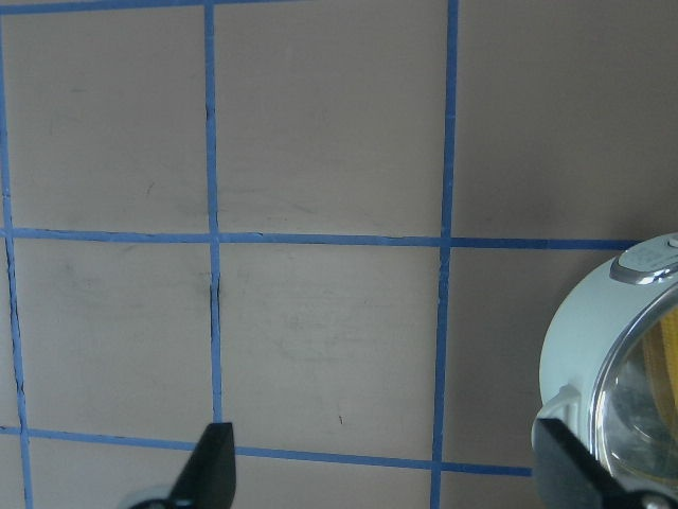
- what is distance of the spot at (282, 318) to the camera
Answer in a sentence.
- In this image, the depth of the spot at (282, 318) is roughly 52.2 cm.
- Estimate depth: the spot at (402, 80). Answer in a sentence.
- The camera's distance to the spot at (402, 80) comes out to 47.7 cm.
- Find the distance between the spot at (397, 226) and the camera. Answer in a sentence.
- The camera sees the spot at (397, 226) at a depth of 49.4 cm.
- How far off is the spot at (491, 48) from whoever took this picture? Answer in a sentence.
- The camera sees the spot at (491, 48) at a depth of 46.3 cm.
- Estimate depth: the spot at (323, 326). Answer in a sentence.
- Measured from the camera, the spot at (323, 326) is 51.7 cm away.
